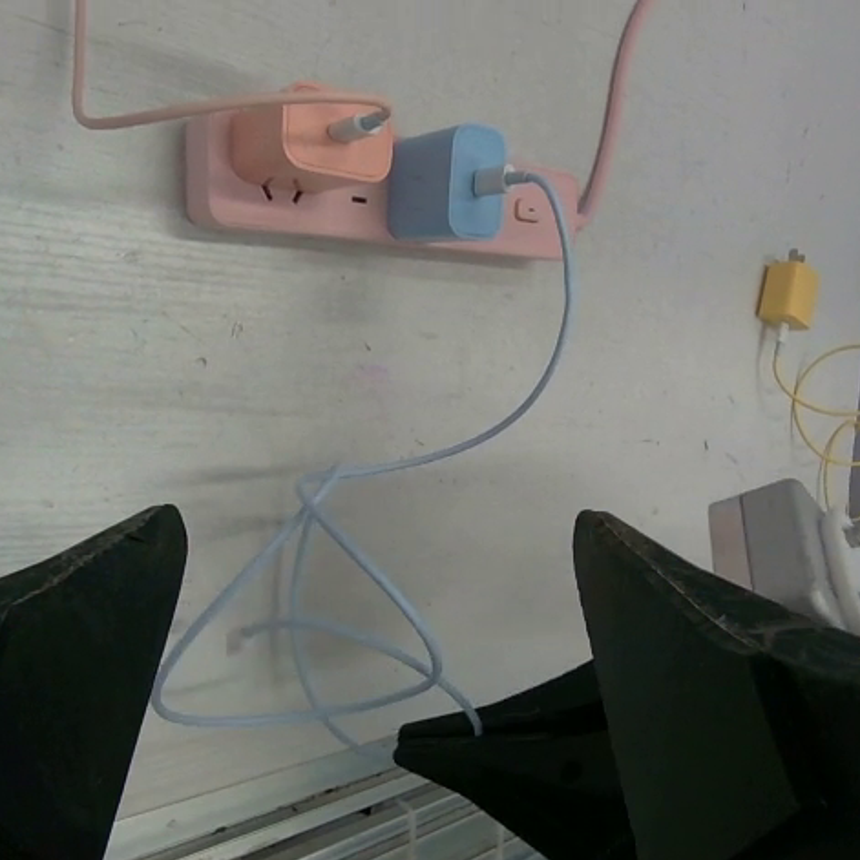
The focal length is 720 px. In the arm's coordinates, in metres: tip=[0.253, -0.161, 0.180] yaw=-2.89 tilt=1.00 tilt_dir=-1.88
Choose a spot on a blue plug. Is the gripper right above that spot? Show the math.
Blue plug: pixel (435, 205)
Where the gripper would land: (119, 459)
Error right in the image ≈ 0.101 m
Error up in the image ≈ 0.097 m
Image right, in the arm's axes = (cos(yaw), sin(yaw)) = (cos(-2.89), sin(-2.89)) = (-0.969, -0.249)
Image up, in the arm's axes = (-sin(yaw), cos(yaw)) = (0.249, -0.969)
Move = error right × image right + error up × image up = 0.101 × (-0.969, -0.249) + 0.097 × (0.249, -0.969) = (-0.074, -0.119) m
Goal = tip + move = (0.253, -0.161) + (-0.074, -0.119) = (0.179, -0.280) m
Distance to move = √((-0.074)² + (-0.119)²) = 0.140 m
Lined up (within 0.02 m)? 0.140 ≥ 0.02, so no
